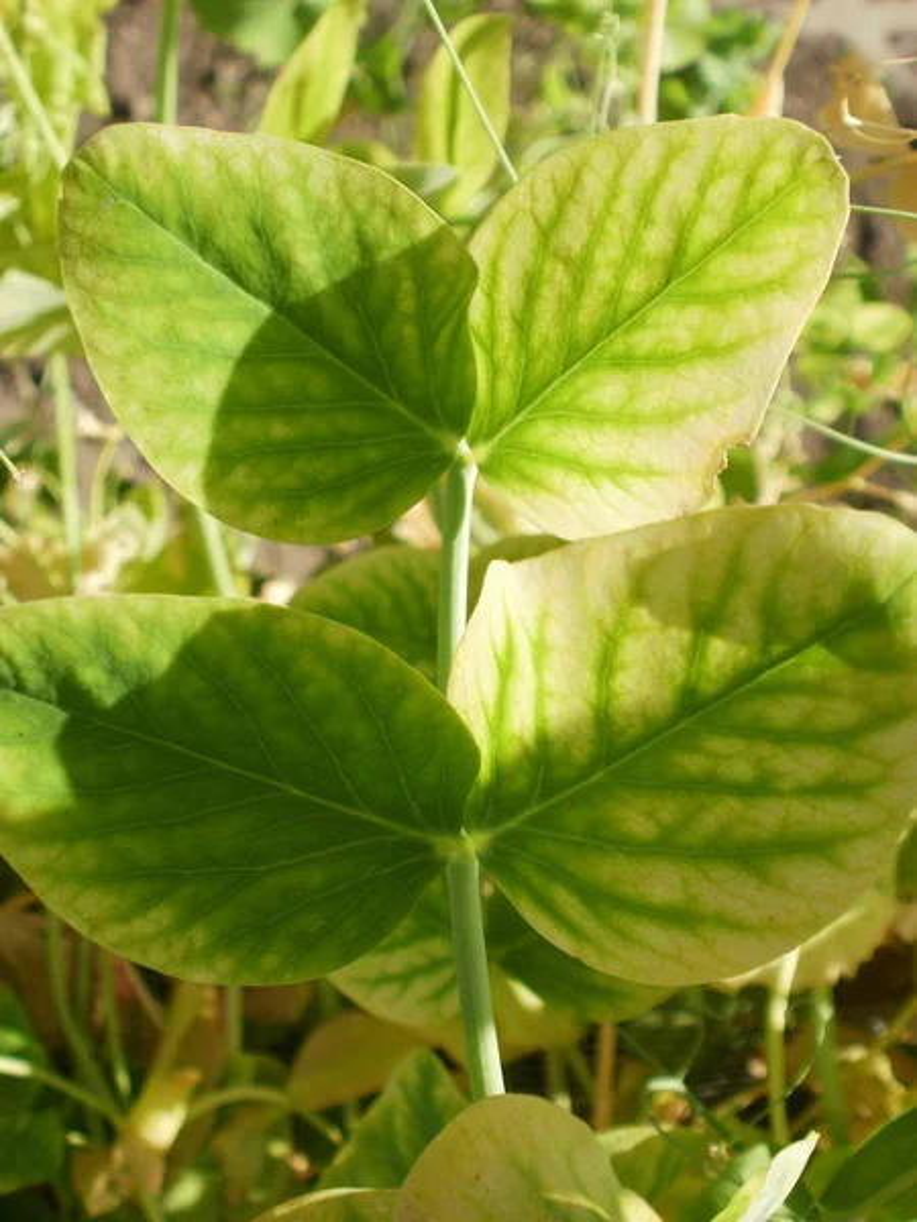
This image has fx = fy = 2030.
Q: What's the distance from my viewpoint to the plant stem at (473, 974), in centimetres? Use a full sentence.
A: In camera coordinates, the plant stem at (473, 974) has a depth of 23.3 cm.
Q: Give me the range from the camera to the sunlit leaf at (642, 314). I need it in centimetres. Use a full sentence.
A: Along the camera's viewing axis, the sunlit leaf at (642, 314) is 22.5 cm out.
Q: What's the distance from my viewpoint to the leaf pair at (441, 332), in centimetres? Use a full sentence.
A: Relative to the camera, the leaf pair at (441, 332) sits at a depth of 23.0 cm.
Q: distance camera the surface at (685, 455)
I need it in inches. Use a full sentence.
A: The camera is separated from the surface at (685, 455) by 9.0 in.
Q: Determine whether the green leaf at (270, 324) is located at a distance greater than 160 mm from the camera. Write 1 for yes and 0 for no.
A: 1
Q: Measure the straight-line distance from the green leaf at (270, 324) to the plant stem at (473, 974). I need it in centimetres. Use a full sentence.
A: The distance of the green leaf at (270, 324) from the plant stem at (473, 974) is about 7.7 cm.
